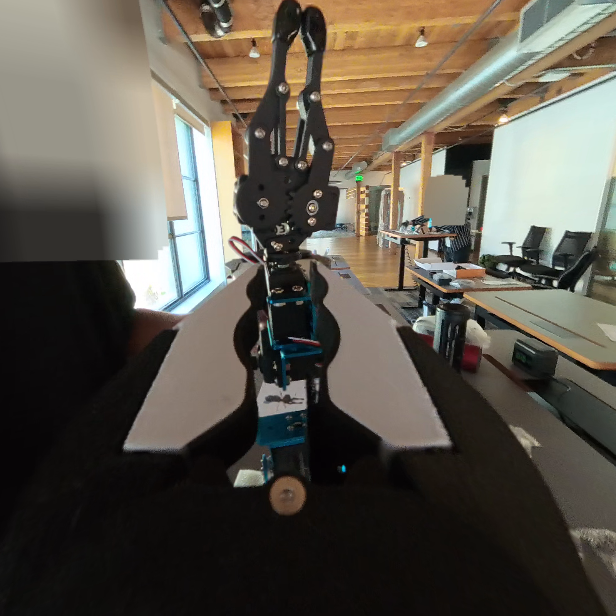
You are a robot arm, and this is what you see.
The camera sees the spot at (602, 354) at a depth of 4.8 feet.
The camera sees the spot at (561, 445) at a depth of 1.7 feet.
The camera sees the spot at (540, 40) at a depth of 8.8 feet.
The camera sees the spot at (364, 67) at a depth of 13.1 feet.
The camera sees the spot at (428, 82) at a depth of 15.0 feet.
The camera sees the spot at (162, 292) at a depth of 11.7 feet.
